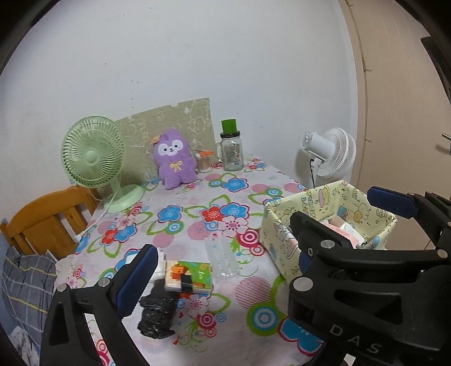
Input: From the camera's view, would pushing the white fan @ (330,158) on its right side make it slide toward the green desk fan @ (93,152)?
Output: Yes.
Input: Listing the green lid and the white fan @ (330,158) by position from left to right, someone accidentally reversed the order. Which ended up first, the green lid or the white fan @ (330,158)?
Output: The white fan.
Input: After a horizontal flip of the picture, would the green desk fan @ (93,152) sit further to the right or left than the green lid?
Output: Right.
